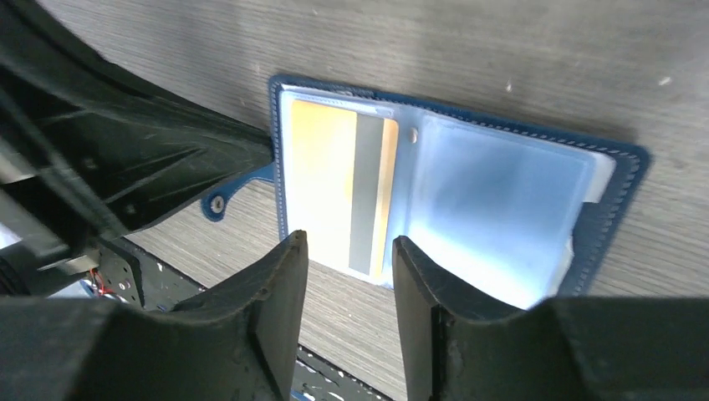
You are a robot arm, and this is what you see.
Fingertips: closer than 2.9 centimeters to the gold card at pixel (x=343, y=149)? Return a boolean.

false

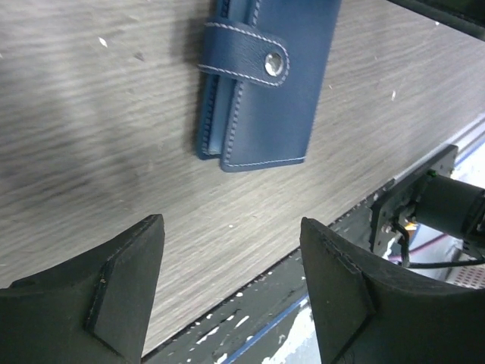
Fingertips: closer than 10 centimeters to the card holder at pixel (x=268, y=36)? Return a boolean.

true

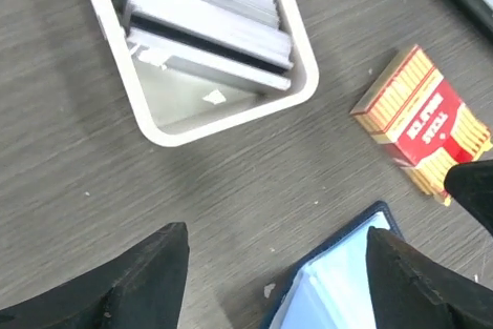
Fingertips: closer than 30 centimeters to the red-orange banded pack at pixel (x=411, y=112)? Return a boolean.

true

